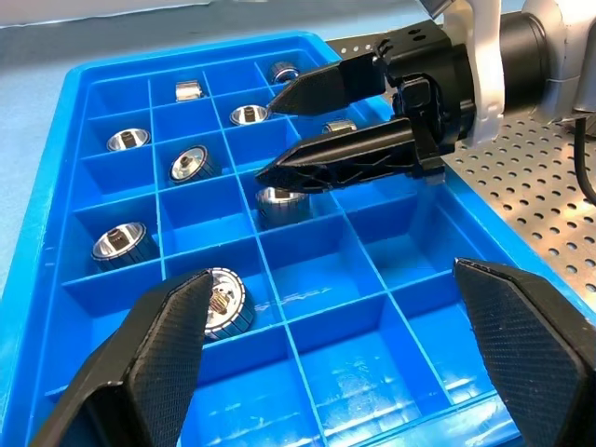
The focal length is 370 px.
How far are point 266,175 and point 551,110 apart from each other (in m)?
0.134

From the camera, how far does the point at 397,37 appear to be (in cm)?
16.7

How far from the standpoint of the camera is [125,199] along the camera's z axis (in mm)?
233

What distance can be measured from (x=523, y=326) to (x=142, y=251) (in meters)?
0.201

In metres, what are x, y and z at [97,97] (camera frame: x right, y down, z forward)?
(-0.174, -0.116, 0.317)

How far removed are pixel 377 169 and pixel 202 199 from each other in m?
0.132

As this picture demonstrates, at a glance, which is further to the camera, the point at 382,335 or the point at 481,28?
the point at 382,335

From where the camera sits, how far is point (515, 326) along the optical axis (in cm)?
7.7

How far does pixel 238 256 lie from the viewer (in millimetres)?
216

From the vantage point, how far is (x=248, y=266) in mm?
223

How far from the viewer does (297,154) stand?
171mm

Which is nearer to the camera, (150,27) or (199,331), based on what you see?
(199,331)

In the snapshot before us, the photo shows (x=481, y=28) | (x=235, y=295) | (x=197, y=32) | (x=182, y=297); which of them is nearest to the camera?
(x=182, y=297)

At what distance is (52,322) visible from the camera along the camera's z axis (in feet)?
0.548

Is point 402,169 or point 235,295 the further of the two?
point 235,295

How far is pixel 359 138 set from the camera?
0.164m

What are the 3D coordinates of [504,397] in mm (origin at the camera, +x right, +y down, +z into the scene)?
(47, 38, 82)

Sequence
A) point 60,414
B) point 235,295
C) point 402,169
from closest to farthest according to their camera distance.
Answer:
point 60,414, point 402,169, point 235,295

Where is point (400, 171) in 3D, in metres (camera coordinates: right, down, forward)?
(0.047, -0.026, 0.168)

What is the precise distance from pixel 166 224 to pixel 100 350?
0.178m

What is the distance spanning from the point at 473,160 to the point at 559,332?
271 millimetres

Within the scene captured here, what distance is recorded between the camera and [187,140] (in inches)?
10.73

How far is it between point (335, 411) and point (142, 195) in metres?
0.172
